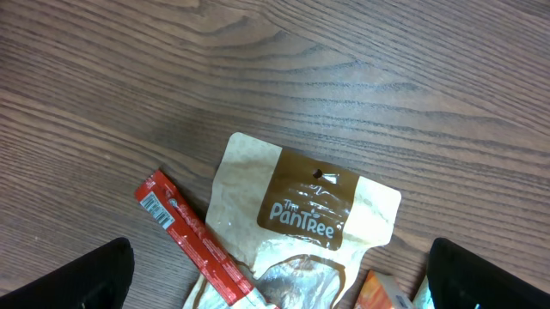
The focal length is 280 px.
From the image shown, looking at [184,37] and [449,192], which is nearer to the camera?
[184,37]

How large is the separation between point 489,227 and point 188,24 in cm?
31.2

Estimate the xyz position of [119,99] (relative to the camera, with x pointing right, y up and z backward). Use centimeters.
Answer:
(-12.7, 4.6, -22.6)

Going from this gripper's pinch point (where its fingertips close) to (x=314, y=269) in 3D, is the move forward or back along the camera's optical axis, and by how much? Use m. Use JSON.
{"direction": "forward", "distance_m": 0.128}

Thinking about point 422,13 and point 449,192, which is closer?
point 422,13

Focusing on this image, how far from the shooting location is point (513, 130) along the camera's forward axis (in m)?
0.235

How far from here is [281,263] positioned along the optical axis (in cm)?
22.5

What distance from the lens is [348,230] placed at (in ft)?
0.741

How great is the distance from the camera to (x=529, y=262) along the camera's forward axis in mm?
255

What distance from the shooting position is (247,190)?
22.3 cm

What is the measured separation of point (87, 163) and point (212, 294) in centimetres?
15.3

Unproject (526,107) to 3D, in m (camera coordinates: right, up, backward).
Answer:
(0.210, 0.040, -0.232)

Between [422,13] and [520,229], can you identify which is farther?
[520,229]

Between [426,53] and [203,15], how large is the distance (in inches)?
7.11

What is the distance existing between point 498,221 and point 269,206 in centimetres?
20.9

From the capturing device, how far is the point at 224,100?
22.8 centimetres

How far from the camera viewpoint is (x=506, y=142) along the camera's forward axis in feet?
0.776

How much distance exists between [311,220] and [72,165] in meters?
0.206

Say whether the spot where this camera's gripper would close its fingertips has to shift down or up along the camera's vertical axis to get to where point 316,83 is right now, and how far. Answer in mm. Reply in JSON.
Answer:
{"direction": "up", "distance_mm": 92}

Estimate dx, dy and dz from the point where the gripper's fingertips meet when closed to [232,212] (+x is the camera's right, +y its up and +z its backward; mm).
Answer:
(-34, -12, -129)

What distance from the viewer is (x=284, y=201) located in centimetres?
22.1

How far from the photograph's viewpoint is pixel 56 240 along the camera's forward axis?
0.808 ft

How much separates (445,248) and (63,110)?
10.85 inches

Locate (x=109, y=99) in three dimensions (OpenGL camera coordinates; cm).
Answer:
(-13.6, 4.6, -22.6)

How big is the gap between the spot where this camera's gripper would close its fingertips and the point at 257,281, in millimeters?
153
